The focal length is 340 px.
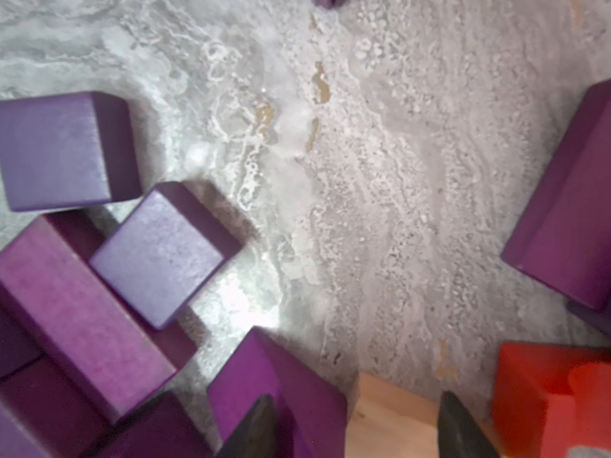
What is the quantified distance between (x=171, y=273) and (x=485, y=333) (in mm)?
104

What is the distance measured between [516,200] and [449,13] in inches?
2.33

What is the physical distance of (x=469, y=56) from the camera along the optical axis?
9.9 cm

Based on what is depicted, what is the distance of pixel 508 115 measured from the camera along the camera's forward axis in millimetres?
100

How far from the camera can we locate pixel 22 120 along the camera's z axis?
10.6cm

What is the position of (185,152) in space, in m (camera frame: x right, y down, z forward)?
(-0.038, -0.023, 0.116)

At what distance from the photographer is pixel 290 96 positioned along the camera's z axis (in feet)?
0.357

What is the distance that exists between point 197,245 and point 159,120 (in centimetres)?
4.2

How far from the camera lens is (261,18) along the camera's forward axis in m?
0.107

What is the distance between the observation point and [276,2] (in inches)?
4.14

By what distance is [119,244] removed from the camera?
4.23 inches

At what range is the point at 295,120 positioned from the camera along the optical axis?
11.0 cm

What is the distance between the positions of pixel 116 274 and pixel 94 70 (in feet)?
0.199

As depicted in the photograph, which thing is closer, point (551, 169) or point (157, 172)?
point (551, 169)

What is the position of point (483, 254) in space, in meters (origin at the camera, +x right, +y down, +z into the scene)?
(0.060, 0.008, 0.108)

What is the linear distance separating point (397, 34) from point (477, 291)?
82 mm

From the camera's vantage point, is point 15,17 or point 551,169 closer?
point 551,169

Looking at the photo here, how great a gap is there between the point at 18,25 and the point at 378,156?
0.118m

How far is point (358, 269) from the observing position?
0.115 m

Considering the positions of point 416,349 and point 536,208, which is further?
point 416,349

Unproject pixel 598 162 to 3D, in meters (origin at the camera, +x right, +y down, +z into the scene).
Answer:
(0.083, -0.017, 0.085)
